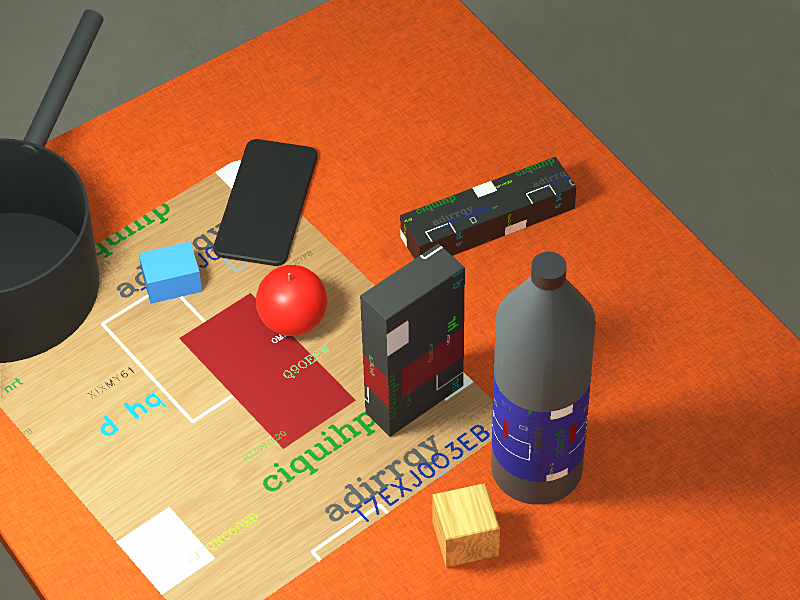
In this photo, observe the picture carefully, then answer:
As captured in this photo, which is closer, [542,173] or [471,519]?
[471,519]

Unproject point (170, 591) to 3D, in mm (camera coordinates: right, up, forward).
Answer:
(-212, -270, 2121)

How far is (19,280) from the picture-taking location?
2340 mm

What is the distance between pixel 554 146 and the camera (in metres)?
2.445

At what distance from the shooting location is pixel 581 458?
7.073 feet

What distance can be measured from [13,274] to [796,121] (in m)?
1.519

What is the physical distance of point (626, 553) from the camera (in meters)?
2.140

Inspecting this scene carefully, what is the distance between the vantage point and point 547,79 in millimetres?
3526

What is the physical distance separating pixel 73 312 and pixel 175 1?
1.442 meters

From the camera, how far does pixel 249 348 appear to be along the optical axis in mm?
2289

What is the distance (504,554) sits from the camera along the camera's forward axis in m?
2.141

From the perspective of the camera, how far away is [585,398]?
2.073m

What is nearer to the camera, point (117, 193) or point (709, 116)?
point (117, 193)

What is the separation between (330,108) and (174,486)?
50.3 centimetres

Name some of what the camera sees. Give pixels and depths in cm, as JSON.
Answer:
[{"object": "block", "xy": [466, 525], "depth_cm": 210.1}, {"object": "phone", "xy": [265, 202], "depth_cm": 239.3}]

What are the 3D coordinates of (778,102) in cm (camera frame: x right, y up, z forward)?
(57.6, 30.1, 349.1)

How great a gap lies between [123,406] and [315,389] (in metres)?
0.189

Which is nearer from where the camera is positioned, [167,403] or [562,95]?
[167,403]
